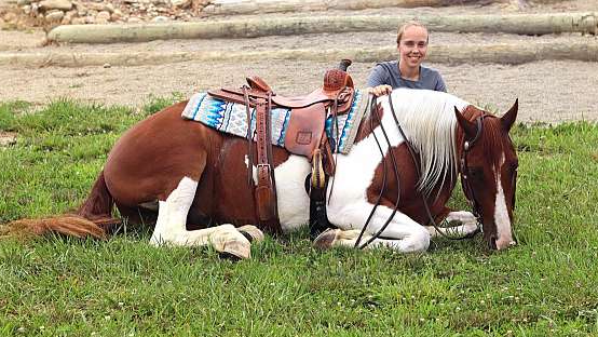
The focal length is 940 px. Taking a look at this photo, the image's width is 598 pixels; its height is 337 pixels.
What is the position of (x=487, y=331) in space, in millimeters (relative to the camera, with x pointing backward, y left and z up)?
(-3899, -786, -678)

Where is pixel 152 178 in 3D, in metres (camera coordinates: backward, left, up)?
(-5.16, 0.81, -0.06)

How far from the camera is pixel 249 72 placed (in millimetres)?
10211

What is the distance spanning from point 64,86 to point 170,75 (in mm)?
1145

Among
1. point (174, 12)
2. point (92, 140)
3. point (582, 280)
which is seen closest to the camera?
point (582, 280)

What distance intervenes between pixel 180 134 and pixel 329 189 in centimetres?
89

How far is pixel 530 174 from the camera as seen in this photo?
6398 mm

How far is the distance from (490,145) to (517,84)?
188 inches

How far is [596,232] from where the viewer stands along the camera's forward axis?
16.3 feet

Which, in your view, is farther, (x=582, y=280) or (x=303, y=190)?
(x=303, y=190)

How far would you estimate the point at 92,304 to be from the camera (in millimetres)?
4221

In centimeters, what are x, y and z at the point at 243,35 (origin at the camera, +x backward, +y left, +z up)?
(-1201, 71, 171)

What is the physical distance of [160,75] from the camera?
10414mm

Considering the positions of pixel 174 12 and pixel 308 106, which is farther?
pixel 174 12

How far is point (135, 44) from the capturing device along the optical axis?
39.9ft

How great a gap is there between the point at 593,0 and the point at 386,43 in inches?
190

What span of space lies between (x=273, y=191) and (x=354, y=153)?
490 millimetres

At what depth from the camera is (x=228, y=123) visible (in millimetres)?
5241

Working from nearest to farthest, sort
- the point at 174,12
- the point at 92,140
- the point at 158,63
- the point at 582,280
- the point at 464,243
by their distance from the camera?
the point at 582,280 < the point at 464,243 < the point at 92,140 < the point at 158,63 < the point at 174,12

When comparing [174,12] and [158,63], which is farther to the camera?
[174,12]

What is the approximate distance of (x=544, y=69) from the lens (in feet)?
32.1

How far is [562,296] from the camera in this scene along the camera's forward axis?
4142 millimetres

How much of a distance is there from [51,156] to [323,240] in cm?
298
